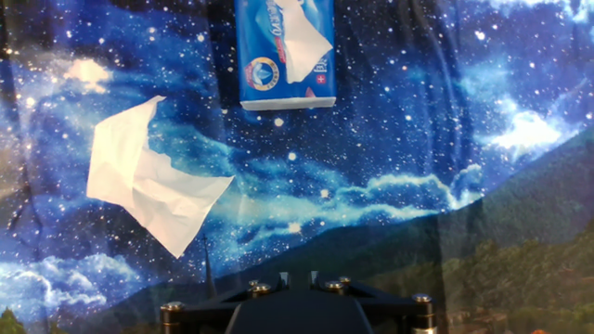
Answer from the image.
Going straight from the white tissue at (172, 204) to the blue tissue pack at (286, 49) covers 17.7 cm.
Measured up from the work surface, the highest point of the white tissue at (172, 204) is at 5.4 cm.
